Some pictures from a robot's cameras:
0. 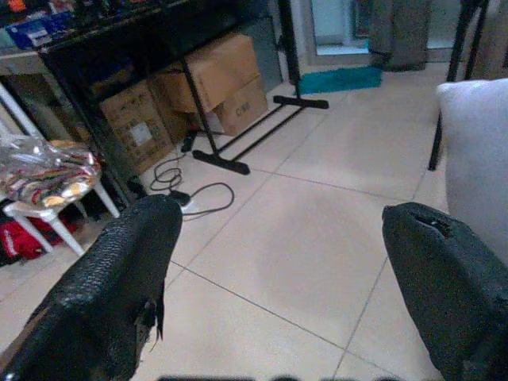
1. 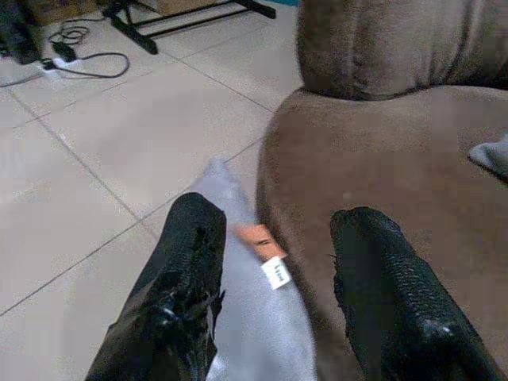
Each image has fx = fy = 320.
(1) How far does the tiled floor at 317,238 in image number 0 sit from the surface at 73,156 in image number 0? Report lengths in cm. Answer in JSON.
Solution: {"answer_cm": 87.2}
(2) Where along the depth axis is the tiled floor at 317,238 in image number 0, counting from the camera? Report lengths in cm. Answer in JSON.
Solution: {"answer_cm": 104.3}
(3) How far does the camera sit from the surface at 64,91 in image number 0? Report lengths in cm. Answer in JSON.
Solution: {"answer_cm": 101.0}
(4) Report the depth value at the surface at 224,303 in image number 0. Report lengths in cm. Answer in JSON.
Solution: {"answer_cm": 94.2}
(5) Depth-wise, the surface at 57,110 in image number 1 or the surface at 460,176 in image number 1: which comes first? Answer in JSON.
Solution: {"answer": "surface at 460,176 in image number 1"}
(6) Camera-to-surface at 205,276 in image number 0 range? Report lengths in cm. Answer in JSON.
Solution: {"answer_cm": 102.7}
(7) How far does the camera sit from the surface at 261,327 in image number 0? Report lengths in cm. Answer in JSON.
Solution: {"answer_cm": 86.2}
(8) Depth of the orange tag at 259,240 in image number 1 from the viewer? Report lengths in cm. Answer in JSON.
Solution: {"answer_cm": 32.0}
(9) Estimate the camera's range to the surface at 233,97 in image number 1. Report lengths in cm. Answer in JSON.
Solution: {"answer_cm": 109.0}
